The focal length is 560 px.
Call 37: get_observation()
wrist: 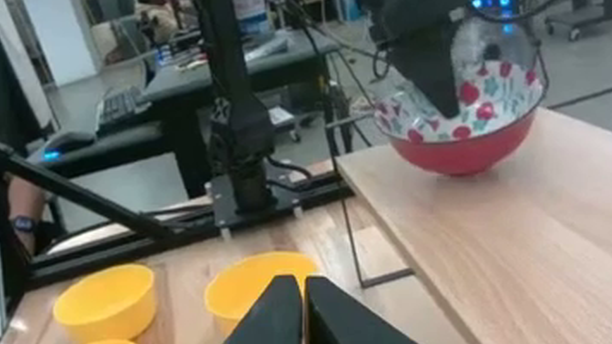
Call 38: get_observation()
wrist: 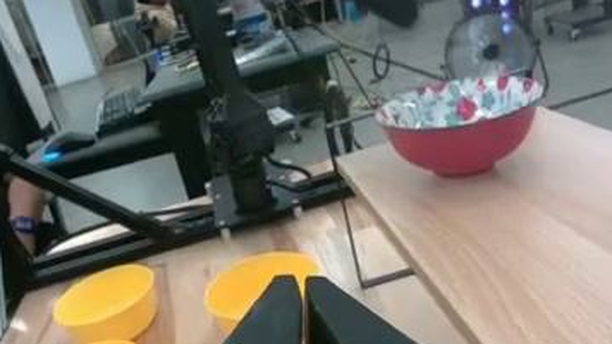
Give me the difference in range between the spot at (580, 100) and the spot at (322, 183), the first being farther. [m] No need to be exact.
around 2.60 metres

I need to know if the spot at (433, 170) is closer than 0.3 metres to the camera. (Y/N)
N

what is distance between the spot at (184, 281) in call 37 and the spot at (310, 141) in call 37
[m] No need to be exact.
around 3.00 metres

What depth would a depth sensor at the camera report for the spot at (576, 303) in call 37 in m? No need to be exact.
around 0.29 metres

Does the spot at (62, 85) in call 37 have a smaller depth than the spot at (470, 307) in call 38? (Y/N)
N

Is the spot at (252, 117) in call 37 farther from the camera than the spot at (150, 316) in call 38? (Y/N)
Y

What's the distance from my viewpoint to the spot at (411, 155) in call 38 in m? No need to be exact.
around 0.43 metres

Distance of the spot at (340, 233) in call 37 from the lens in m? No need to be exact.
around 0.73 metres

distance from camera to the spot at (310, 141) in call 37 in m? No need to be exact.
around 3.68 metres

